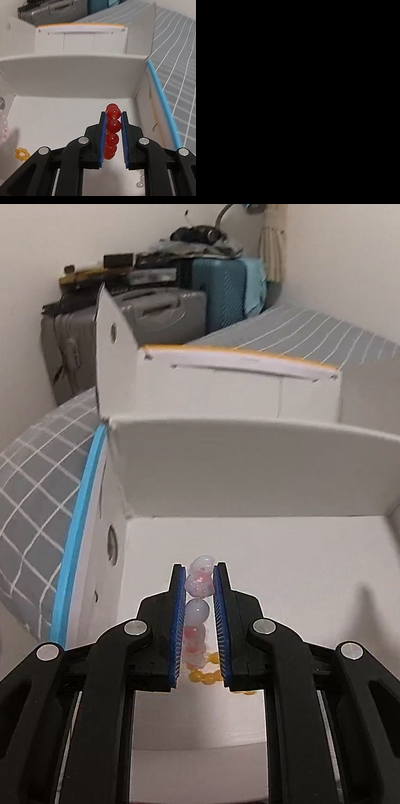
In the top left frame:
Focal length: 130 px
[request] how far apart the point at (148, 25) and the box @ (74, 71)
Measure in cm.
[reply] 17.6 centimeters
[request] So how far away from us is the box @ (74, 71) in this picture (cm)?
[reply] 24.4 centimeters
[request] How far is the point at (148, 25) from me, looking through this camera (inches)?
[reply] 8.4 inches
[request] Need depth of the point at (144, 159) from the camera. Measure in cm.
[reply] 6.5 centimeters
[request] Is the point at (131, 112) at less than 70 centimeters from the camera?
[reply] yes
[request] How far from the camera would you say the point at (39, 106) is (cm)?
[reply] 29.3 centimeters
